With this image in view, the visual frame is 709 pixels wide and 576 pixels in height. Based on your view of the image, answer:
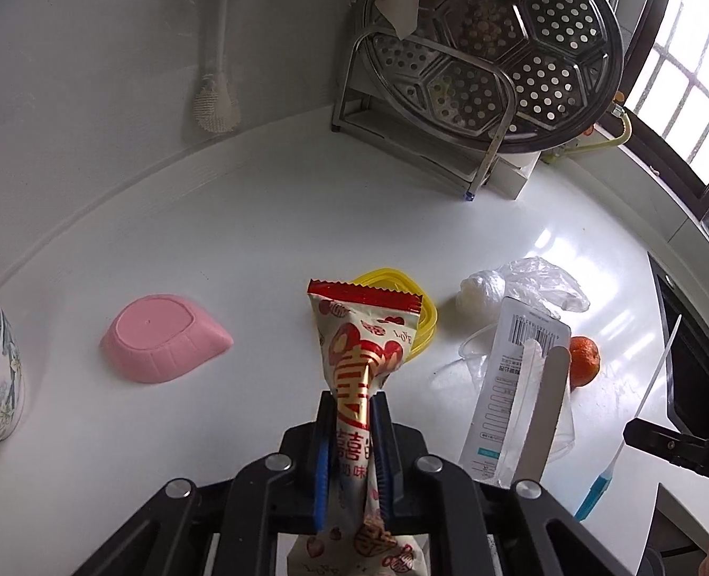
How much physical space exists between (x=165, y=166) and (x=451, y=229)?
0.962ft

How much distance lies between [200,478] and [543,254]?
404 mm

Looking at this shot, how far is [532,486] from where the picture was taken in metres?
0.06

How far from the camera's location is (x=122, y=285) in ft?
0.69

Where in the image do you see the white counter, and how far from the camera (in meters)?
(195, 262), 0.238 meters

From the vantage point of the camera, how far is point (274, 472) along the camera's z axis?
7.0cm

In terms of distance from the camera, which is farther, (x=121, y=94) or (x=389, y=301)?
(x=121, y=94)

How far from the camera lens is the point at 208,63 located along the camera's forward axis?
0.718ft

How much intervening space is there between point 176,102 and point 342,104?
237 mm

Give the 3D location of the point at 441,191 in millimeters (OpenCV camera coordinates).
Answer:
(104, -118, 373)

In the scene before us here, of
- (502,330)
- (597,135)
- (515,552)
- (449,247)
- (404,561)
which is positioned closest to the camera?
(515,552)

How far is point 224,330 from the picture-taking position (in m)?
0.20

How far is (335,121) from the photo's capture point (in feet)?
1.35

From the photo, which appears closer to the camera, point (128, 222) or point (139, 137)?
point (139, 137)

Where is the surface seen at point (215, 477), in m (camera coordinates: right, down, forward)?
(-0.078, 0.104, 0.146)

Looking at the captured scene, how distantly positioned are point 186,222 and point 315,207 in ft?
0.41

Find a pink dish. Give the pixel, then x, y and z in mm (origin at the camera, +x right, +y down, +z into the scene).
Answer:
[163,338], at (-115, 28, 169)

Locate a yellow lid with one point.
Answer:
(427, 309)

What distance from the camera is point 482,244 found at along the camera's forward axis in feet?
1.06

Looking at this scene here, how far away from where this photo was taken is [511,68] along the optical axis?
265mm
